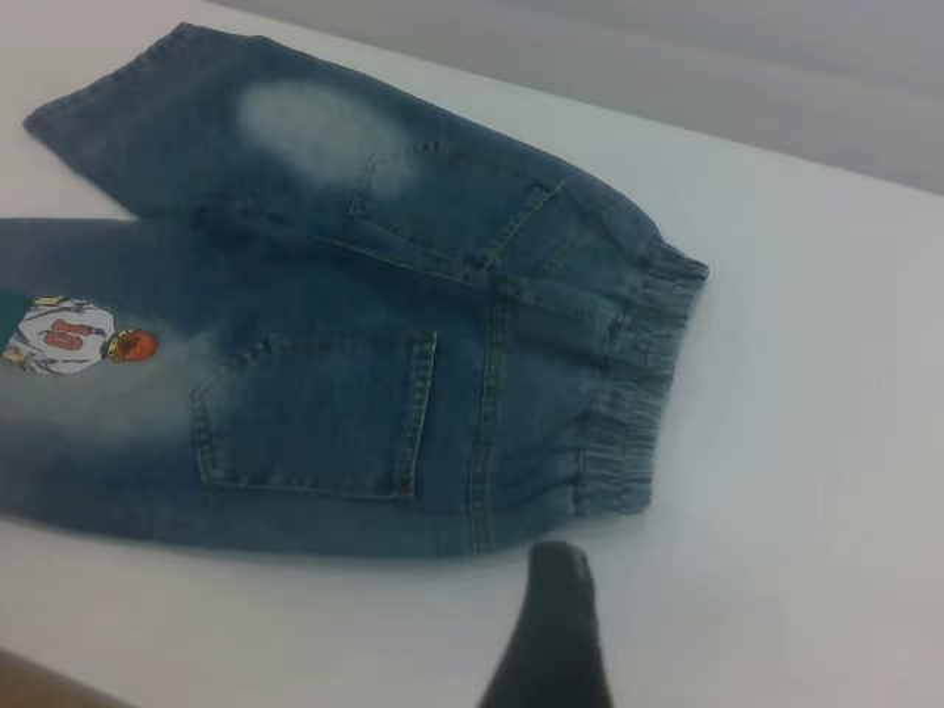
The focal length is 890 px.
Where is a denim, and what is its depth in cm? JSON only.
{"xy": [388, 331], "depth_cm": 52.8}
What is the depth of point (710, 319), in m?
0.55
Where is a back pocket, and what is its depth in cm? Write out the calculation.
Location: (303, 413)
Edges: (193, 406), (424, 417)
Span in pixels = sqrt((424 - 193)^2 + (417 - 406)^2) = 231 px
True span ≈ 12.8 cm
Distance = focal length * true span / span in pixels = 890 * 12.8 / 231 = 49.3 cm
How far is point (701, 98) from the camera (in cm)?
80.1
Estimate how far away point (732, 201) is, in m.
0.62
